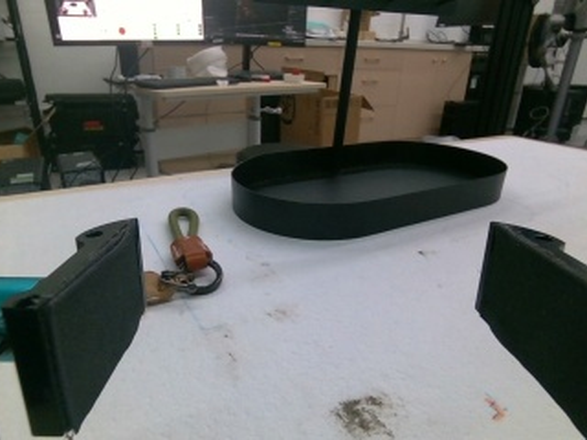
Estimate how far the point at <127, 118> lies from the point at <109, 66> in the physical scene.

0.43 meters

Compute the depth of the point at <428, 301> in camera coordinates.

0.24 meters

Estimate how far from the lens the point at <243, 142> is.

2.16 meters

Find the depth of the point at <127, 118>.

2.60 meters

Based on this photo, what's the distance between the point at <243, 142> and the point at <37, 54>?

1.58 meters

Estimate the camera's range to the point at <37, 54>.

2.49 meters

